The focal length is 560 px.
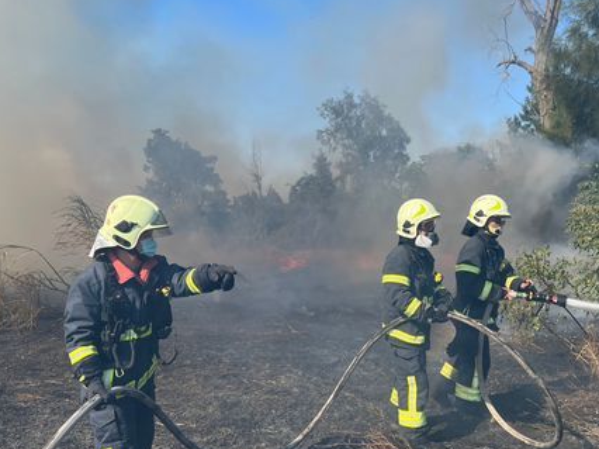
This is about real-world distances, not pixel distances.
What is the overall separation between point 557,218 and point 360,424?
1181 cm

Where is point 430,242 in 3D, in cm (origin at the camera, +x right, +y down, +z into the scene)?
(126, 18, 533)

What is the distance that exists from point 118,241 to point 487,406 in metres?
3.83

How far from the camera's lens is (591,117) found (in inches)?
525

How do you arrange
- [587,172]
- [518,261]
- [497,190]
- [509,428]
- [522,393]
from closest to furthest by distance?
[509,428]
[522,393]
[518,261]
[587,172]
[497,190]

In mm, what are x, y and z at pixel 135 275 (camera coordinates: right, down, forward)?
(-1114, 344, 3803)

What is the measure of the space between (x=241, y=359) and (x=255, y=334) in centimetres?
145

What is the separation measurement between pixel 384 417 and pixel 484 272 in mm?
1779

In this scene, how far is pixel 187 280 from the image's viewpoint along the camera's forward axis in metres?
3.92

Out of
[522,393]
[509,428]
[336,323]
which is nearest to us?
[509,428]

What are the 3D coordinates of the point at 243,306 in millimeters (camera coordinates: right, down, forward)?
(-1116, 1639, 11227)

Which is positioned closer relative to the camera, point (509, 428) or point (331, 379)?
point (509, 428)

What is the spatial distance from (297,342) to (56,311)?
13.9 ft

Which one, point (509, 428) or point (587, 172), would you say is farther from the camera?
point (587, 172)

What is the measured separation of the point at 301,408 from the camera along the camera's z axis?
5.81 m

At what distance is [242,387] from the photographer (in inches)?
252

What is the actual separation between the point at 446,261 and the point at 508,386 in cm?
1004

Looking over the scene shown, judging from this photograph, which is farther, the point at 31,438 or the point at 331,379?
the point at 331,379

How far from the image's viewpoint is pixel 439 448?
497 cm

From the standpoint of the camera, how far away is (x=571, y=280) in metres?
7.31

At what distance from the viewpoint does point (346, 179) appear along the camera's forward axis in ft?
68.1

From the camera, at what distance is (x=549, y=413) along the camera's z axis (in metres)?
5.79

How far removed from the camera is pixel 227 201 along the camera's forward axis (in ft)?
62.2
